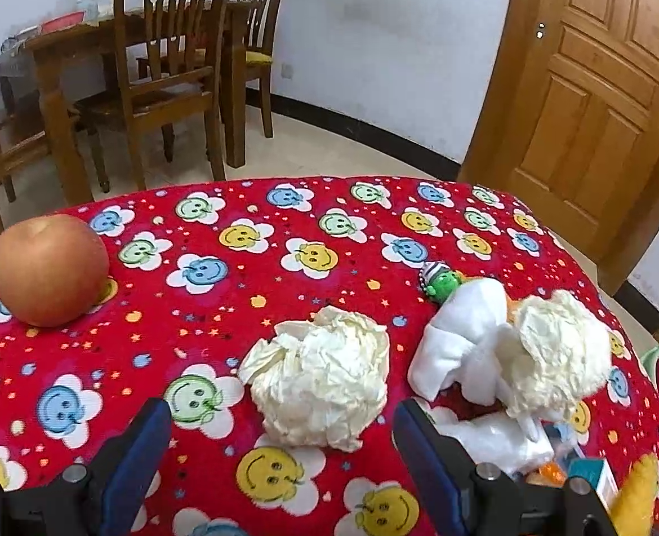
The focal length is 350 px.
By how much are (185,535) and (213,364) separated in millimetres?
86

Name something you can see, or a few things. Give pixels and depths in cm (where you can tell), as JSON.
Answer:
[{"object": "green toy", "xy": [442, 280], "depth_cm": 21.6}, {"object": "apple", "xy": [50, 269], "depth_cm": 14.0}, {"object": "door", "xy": [594, 66]}, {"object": "crumpled paper ball", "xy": [324, 377], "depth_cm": 11.4}]

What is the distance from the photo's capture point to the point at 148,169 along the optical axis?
1.382 m

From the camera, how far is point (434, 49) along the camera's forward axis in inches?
51.90

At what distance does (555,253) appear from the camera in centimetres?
30.3

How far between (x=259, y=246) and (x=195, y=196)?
84mm

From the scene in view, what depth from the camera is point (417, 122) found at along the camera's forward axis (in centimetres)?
158.5

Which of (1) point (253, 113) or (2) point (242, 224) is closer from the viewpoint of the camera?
(2) point (242, 224)

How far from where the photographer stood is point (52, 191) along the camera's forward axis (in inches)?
48.95

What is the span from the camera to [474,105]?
136.5cm

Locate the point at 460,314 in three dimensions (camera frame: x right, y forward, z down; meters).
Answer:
(0.063, 0.156, 0.021)

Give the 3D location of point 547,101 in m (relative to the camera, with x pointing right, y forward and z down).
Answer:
(1.057, 1.274, -0.816)

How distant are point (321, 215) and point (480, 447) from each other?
0.199m

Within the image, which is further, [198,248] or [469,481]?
[198,248]

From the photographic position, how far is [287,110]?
1.974 metres

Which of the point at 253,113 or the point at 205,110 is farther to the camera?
the point at 253,113

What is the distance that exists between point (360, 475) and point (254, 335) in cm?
9.1

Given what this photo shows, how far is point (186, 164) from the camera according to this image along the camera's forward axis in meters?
1.445
